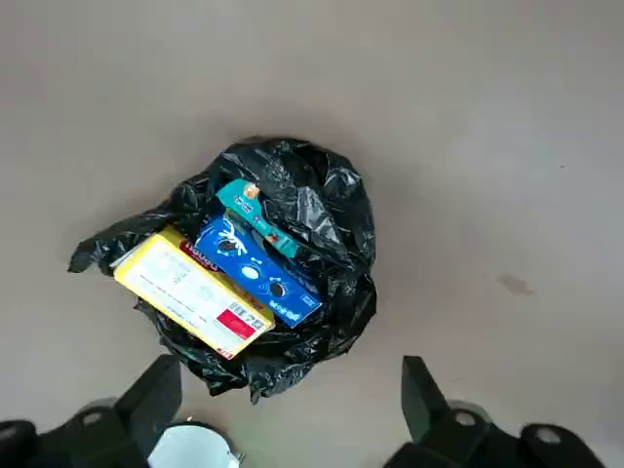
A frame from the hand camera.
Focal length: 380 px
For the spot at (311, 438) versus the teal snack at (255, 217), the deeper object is the spot at (311, 438).
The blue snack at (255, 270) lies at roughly 473 millimetres from the camera.
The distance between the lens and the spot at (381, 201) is 516 millimetres.
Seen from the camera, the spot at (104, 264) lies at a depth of 494 millimetres.
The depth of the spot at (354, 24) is 424 millimetres.
